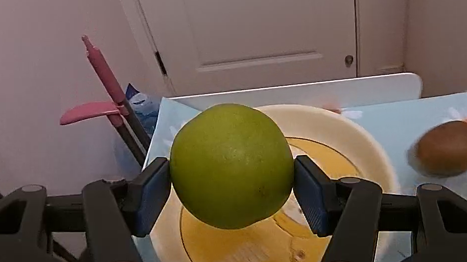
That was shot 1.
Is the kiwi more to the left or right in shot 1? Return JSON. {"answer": "right"}
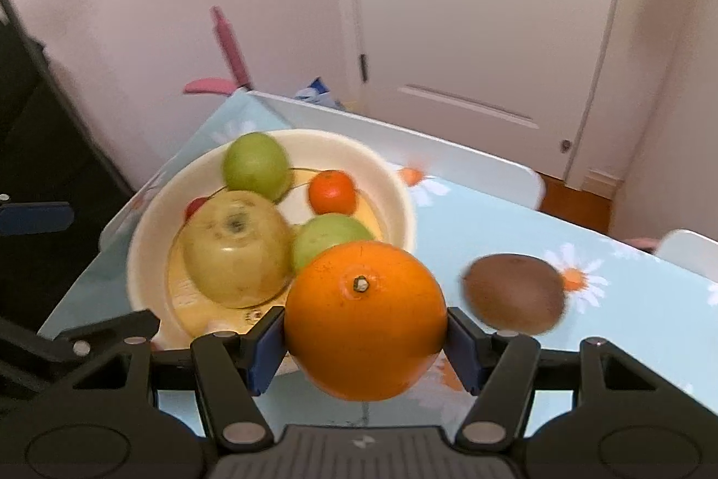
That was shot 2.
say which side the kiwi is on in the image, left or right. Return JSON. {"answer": "right"}
